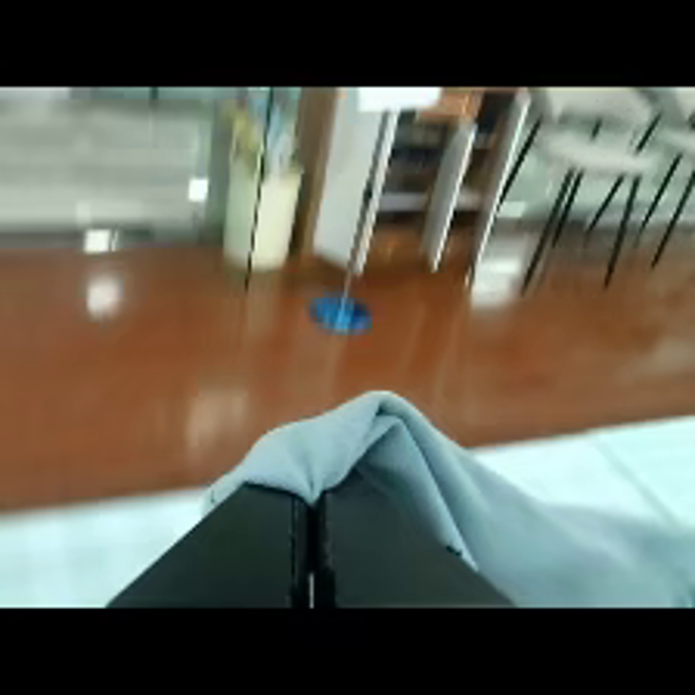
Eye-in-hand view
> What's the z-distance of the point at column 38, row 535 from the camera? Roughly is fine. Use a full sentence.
The estimated depth of the point at column 38, row 535 from the camera is 34 in.
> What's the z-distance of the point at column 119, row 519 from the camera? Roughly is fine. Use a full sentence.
The estimated depth of the point at column 119, row 519 from the camera is 35 in.
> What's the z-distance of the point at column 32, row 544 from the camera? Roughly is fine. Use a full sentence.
The estimated depth of the point at column 32, row 544 from the camera is 33 in.
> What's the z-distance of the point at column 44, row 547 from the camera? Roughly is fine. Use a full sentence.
The estimated depth of the point at column 44, row 547 from the camera is 33 in.
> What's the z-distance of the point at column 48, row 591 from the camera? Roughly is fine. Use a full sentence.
The estimated depth of the point at column 48, row 591 from the camera is 31 in.
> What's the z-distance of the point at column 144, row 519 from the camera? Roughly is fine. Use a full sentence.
The estimated depth of the point at column 144, row 519 from the camera is 36 in.
